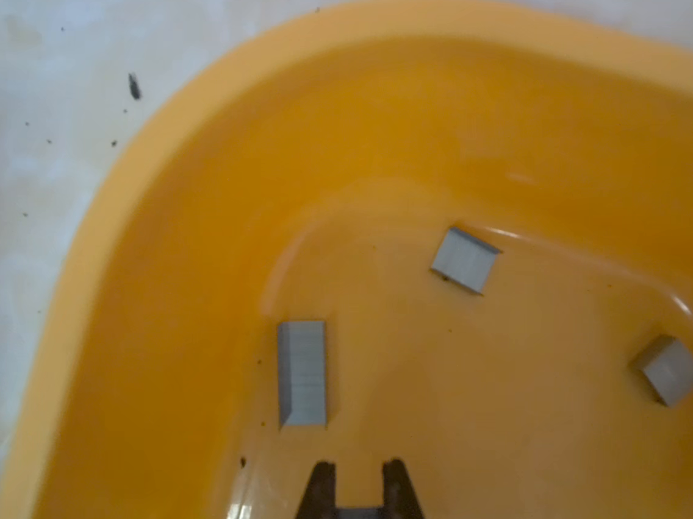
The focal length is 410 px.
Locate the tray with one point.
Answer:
[217, 94]

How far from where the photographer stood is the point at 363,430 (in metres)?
0.115

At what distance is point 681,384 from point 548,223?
0.178 ft

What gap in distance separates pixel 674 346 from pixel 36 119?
0.619 ft

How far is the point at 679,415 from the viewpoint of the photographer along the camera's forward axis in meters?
0.115

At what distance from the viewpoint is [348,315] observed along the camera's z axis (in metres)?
0.115

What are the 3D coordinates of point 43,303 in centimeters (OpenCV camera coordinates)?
(-8.5, 1.1, 11.8)

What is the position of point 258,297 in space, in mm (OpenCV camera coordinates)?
(-25, 10, 116)

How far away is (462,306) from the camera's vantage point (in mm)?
115

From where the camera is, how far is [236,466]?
116 mm

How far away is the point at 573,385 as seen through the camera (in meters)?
0.115

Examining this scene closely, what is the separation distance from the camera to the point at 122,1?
119 mm

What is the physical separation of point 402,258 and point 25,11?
0.128 metres

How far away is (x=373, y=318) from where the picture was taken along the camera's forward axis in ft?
0.379
